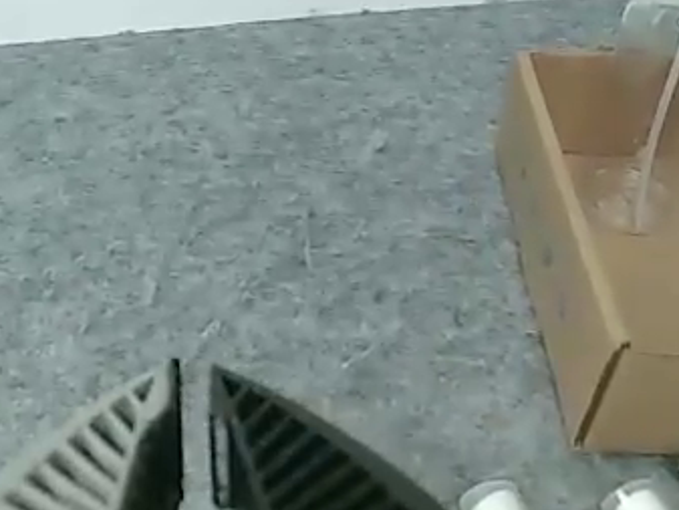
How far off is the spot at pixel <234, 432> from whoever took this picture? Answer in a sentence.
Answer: The camera is 11.6 cm from the spot at pixel <234, 432>.
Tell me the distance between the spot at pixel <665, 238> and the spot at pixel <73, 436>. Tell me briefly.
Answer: Roughly 33.7 cm.
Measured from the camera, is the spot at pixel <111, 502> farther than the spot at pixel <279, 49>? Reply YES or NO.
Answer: NO.
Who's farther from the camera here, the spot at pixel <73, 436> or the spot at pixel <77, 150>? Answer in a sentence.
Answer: The spot at pixel <77, 150> is further away.
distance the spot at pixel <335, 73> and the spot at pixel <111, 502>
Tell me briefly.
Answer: Around 39.6 cm, point to point.
